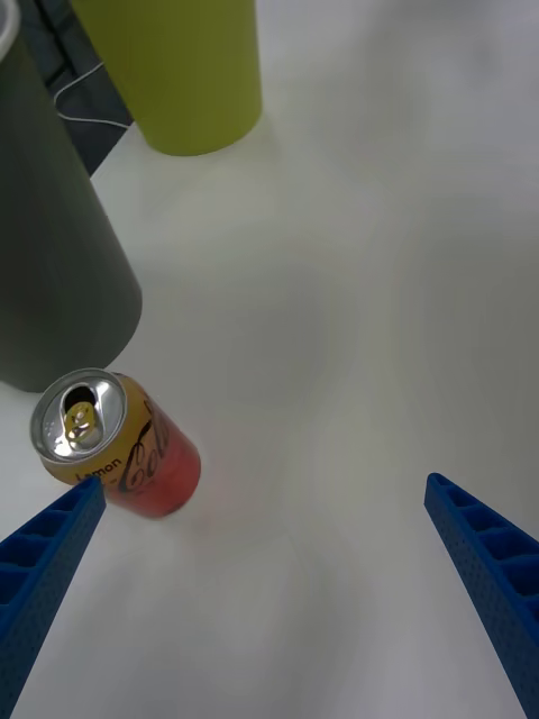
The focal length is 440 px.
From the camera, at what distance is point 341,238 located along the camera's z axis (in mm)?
421

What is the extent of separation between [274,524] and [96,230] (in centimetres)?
24.7

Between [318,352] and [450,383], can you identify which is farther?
[318,352]

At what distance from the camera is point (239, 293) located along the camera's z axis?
1.332ft

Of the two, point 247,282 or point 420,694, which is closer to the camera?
point 420,694

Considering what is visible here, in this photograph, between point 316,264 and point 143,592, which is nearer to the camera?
point 143,592

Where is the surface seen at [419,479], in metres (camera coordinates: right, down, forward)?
(0.104, 0.080, 0.300)

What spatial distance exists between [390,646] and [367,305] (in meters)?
0.248

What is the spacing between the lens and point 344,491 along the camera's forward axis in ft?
0.998

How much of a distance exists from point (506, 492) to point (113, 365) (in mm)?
322

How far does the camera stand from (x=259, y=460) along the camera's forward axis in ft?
1.063

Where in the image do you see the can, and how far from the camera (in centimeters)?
(111, 447), 22.0 centimeters

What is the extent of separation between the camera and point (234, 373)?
0.364 m

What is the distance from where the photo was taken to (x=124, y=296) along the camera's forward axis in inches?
14.97

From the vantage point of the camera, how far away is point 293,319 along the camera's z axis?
0.382 meters

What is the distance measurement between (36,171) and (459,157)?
40.0 cm

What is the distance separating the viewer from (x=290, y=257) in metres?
0.418

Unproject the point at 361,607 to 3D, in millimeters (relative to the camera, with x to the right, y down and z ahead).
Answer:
(57, 150, 268)
